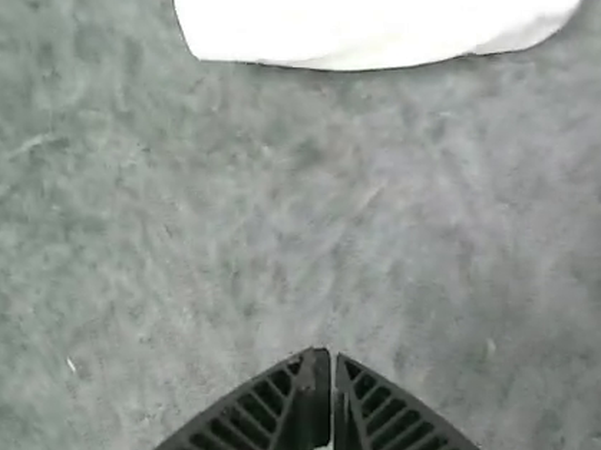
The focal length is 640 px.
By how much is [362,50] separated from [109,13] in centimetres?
8.2

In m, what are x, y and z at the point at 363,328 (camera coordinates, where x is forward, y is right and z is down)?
(0.210, 0.021, 0.034)

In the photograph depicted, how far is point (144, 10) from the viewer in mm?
223

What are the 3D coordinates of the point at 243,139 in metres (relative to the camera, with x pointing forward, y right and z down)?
(0.218, -0.018, -0.028)

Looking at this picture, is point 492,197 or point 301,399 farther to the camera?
point 492,197

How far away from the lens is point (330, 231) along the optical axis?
0.703ft

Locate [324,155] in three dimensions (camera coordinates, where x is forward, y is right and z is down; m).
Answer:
(0.218, 0.008, -0.023)

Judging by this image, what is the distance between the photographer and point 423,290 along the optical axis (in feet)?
0.696

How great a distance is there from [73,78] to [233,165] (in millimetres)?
56

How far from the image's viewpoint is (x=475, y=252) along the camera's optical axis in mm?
215

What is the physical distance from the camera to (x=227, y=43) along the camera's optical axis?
0.221 meters

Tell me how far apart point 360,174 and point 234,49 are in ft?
0.190

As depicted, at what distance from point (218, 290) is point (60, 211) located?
5.4cm

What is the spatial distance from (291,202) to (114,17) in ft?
0.270

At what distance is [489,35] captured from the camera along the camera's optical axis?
0.742 ft

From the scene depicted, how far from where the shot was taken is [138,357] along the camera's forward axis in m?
0.207

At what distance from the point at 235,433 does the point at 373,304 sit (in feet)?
0.374

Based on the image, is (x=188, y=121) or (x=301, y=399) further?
(x=188, y=121)

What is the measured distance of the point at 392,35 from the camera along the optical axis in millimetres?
224

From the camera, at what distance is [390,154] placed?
219mm

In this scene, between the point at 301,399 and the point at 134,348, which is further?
the point at 134,348
